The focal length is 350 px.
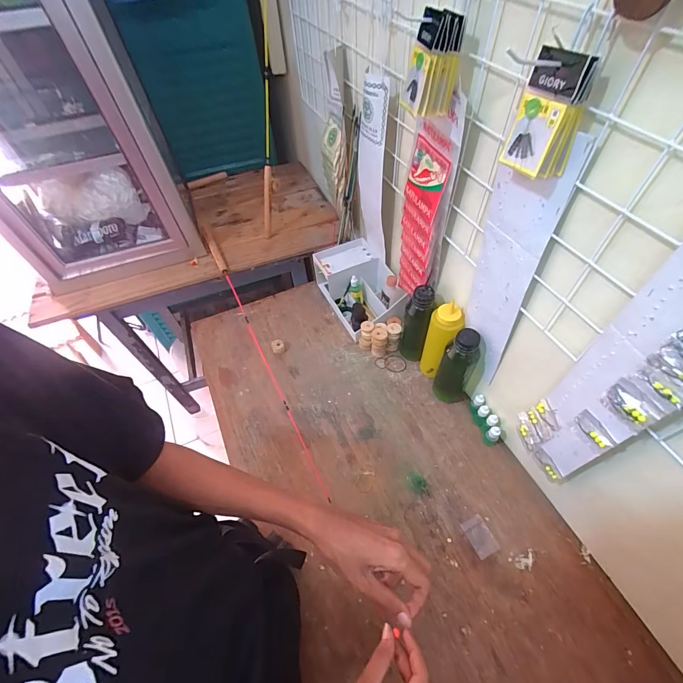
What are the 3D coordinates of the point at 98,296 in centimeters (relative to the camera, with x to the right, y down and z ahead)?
(-59.2, -10.7, 86.6)

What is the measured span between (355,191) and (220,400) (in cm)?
57.2

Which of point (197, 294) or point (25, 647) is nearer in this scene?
point (25, 647)

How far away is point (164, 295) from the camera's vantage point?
0.903 meters

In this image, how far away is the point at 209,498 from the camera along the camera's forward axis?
38.2 cm

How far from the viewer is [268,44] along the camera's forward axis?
96.5 centimetres

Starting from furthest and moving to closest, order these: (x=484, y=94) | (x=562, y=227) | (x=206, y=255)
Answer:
(x=206, y=255)
(x=484, y=94)
(x=562, y=227)

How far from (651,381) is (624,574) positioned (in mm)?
377

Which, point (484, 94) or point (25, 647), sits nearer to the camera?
point (25, 647)

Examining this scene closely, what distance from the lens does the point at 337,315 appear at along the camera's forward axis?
86.0 cm

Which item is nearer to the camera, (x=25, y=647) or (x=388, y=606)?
(x=25, y=647)

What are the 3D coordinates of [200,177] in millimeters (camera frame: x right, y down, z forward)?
(-442, -512, 1122)

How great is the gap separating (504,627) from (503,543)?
11.3cm

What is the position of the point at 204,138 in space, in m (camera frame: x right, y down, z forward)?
(-0.415, -0.613, 1.090)

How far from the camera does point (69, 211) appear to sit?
84.4 cm

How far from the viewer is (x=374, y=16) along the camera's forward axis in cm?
57.6

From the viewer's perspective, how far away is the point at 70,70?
0.772 m

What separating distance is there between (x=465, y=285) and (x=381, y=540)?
473 millimetres

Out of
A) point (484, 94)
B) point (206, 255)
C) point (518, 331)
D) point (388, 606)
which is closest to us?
point (388, 606)

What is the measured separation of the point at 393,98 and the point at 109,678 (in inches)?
30.25

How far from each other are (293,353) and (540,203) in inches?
22.65

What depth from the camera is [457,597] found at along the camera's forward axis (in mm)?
508

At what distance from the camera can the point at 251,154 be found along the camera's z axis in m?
1.145
